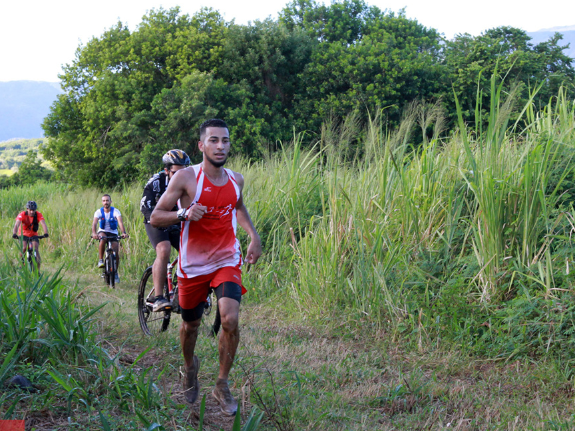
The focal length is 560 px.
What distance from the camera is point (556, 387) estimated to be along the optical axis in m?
4.33

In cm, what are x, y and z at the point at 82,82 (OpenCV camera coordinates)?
(-977, -634, 2624)

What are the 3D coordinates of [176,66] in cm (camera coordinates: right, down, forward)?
(-469, -631, 2342)

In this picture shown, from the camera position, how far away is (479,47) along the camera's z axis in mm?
25955

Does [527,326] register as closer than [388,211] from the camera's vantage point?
Yes

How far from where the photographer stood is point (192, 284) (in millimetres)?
4013

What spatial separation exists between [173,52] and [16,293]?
68.2 ft

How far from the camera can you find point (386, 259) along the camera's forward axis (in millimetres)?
6309

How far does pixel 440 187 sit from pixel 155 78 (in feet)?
63.6

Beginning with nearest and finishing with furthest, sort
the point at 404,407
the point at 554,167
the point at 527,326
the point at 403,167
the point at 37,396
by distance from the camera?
the point at 37,396, the point at 404,407, the point at 527,326, the point at 554,167, the point at 403,167

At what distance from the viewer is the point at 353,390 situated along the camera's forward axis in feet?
14.4

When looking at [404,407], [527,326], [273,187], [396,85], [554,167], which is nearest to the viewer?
[404,407]

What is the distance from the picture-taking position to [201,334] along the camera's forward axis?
6158 mm

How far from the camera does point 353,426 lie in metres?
3.61

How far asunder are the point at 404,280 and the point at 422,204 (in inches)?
38.0

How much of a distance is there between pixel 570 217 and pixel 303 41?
21165 millimetres

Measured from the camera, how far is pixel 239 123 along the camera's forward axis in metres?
20.6

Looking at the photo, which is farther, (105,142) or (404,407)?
(105,142)

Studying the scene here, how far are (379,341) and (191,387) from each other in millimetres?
2353

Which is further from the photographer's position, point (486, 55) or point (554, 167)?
point (486, 55)

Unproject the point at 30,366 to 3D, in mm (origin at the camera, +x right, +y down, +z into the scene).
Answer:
(-1746, 1026, 3697)

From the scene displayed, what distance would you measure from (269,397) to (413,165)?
13.0 ft

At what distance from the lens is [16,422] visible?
3.01 meters
